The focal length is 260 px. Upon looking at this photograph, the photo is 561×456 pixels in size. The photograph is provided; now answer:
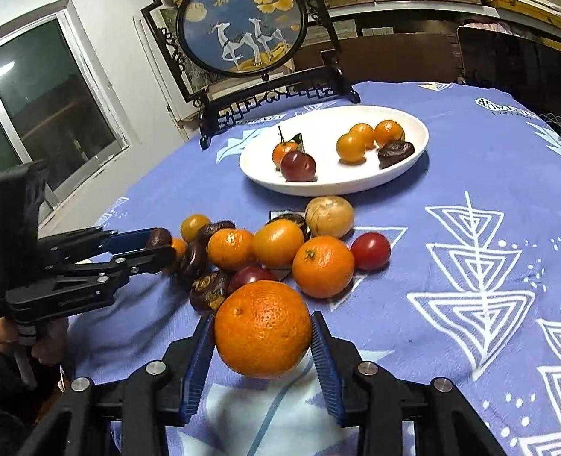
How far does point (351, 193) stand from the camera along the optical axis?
28.0 centimetres

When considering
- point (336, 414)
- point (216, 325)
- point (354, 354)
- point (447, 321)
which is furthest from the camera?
point (447, 321)

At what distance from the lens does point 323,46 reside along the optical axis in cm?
109.7

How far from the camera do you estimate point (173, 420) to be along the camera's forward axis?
2.16 inches

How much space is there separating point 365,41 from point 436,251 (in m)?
1.271

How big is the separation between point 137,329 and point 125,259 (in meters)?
0.088

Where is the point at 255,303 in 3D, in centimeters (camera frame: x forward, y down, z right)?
(11.0, 3.2, -1.1)

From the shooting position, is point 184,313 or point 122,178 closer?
point 184,313

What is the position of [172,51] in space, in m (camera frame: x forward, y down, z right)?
(0.508, -0.449, -0.256)

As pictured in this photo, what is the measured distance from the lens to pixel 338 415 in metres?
0.061

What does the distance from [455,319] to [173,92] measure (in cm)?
177.2

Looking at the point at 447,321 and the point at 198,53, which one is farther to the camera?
the point at 198,53

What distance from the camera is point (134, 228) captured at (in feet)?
1.230

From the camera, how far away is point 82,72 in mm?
975

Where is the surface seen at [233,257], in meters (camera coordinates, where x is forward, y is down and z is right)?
(0.210, 0.023, -0.038)

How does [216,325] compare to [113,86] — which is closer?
[216,325]

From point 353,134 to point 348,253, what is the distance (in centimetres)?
18.9

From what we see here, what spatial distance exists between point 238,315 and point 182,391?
1.86 inches

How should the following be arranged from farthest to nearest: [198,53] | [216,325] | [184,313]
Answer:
[198,53], [184,313], [216,325]

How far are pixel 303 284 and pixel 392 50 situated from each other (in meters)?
1.302

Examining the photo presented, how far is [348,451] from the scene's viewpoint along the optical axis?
9.7 cm

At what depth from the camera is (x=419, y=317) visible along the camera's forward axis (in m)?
0.151

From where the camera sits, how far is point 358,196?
0.273m
